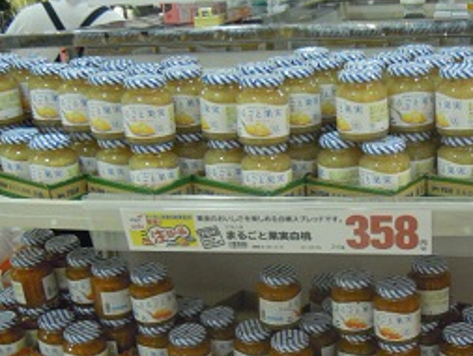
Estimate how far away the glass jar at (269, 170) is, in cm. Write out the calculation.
Edges: (240, 168), (292, 168)
Actual span ≈ 7.6 cm
Span in the image = 292 - 240 = 52 px
Focal length ≈ 770 px
Distance = focal length · actual span / span in the image = 770 · 7.6 / 52 = 112.5 cm
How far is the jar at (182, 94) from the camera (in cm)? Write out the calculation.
Edges: (183, 64), (183, 132)
Actual span ≈ 10.5 cm
Span in the image = 132 - 64 = 68 px
Distance = focal length · actual span / span in the image = 770 · 10.5 / 68 = 118.9 cm
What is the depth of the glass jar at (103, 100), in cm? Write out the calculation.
Edges: (105, 71), (105, 138)
Actual span ≈ 10.8 cm
Span in the image = 138 - 71 = 67 px
Distance = focal length · actual span / span in the image = 770 · 10.8 / 67 = 124.1 cm
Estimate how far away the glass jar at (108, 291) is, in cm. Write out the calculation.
Edges: (108, 256), (112, 320)
Actual span ≈ 11.2 cm
Span in the image = √((112 - 108)² + (320 - 256)²) = 64 px
Distance = focal length · actual span / span in the image = 770 · 11.2 / 64 = 134.8 cm
